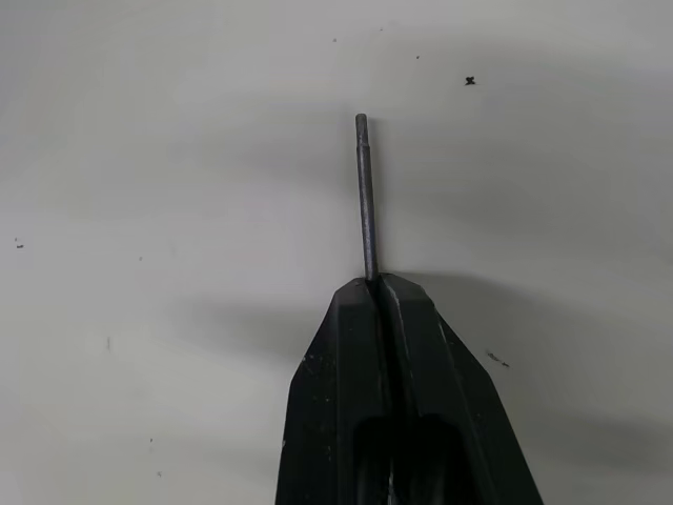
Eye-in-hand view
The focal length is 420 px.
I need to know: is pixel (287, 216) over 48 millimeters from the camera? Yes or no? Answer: Yes
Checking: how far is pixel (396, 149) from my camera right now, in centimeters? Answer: Approximately 10.5 centimeters
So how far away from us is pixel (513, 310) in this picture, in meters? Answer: Approximately 0.105 meters
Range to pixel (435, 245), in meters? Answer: Approximately 0.105 meters
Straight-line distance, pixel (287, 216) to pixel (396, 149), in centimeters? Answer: Approximately 3.3 centimeters
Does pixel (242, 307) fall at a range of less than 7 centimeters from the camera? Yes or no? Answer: No
